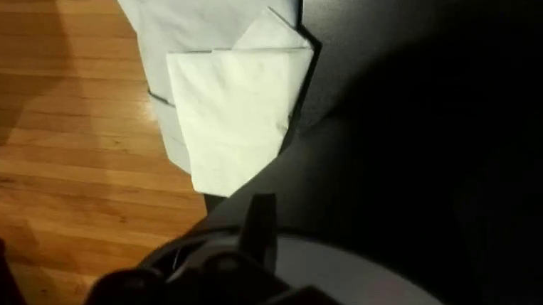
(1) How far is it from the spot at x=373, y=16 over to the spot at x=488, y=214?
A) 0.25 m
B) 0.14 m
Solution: A) 0.25 m
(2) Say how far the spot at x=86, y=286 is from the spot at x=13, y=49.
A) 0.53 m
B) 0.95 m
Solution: B) 0.95 m
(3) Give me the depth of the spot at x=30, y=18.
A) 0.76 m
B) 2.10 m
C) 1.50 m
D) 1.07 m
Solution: C) 1.50 m
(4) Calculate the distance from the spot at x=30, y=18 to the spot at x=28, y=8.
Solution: 0.03 m
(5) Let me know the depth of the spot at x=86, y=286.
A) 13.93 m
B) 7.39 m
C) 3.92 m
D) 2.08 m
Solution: D) 2.08 m
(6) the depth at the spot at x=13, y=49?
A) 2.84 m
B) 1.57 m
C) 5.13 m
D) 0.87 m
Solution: B) 1.57 m
